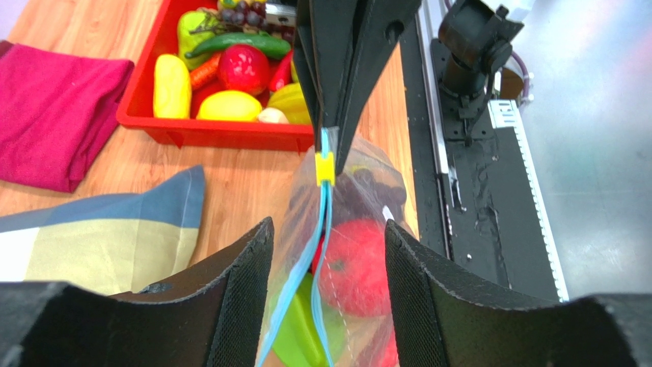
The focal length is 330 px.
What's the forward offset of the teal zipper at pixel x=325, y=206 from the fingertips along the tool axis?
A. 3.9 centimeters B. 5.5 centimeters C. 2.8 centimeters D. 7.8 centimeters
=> C
